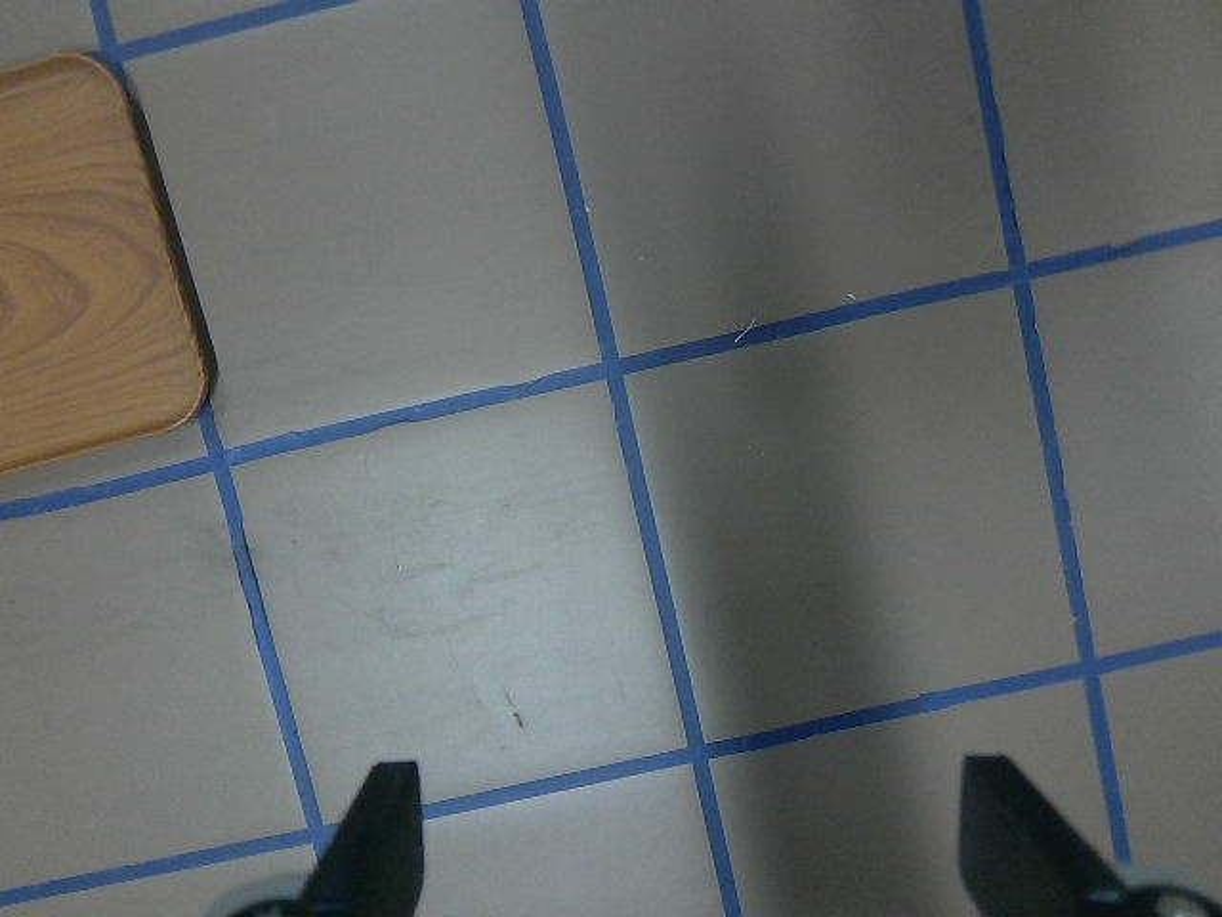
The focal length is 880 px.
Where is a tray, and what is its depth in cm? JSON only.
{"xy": [77, 268], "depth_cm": 51.4}
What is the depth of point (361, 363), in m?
0.520
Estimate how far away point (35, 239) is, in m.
0.513
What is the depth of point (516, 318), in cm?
51.6
